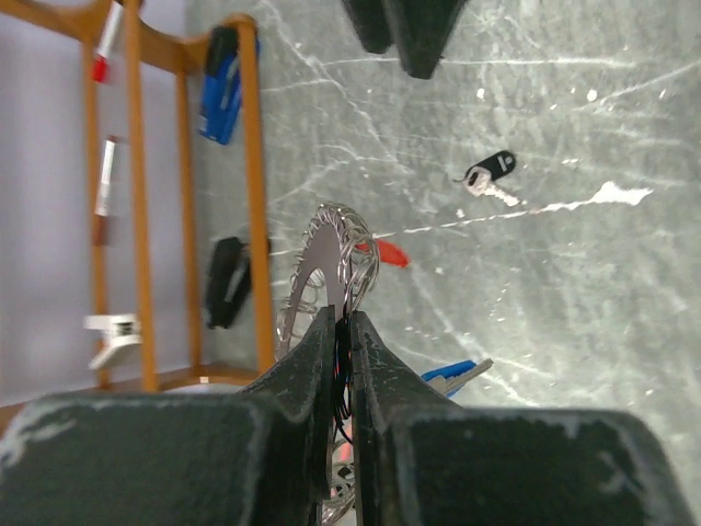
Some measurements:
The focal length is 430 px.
Quick one: depth of point (622, 33)? I need it in mm. No need to be exact. Leave out the unit. 325
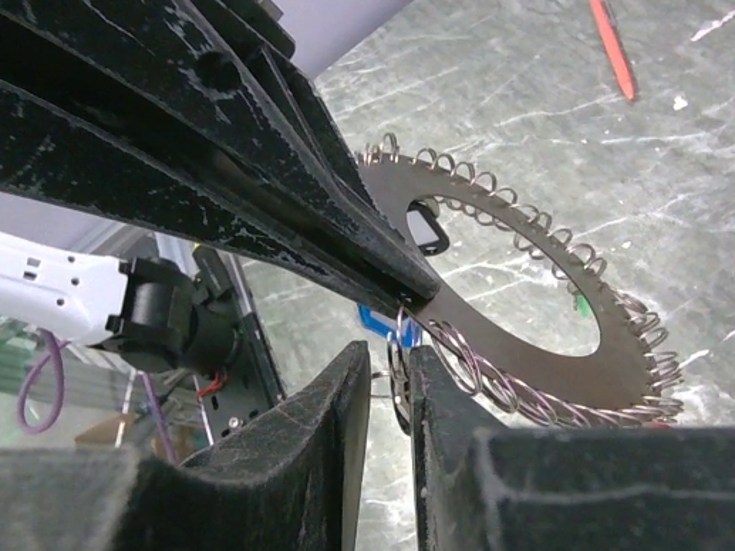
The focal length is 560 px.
Quick one: depth of point (6, 77)? I need it in mm. No need to be exact. Leave out the unit. 104
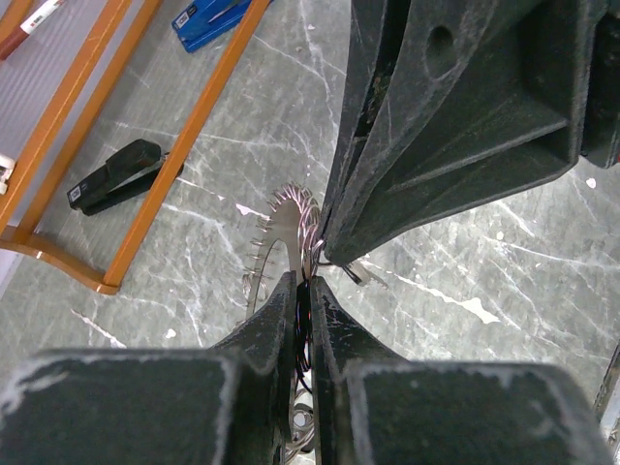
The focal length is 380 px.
Quick one: depth of point (513, 32)? I need it in mm. No need to be exact. Leave out the unit. 86
